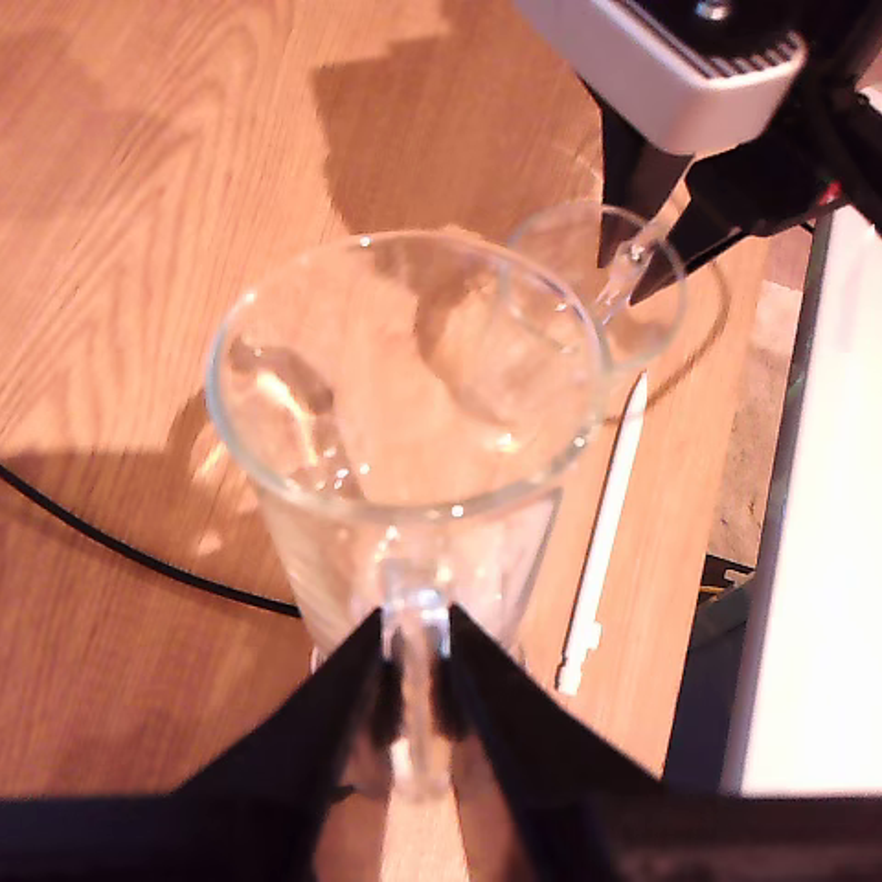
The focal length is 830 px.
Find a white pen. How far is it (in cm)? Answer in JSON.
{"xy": [585, 633], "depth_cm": 34.1}
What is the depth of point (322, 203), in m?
0.402
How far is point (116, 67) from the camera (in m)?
0.417
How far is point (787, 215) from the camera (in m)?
0.233
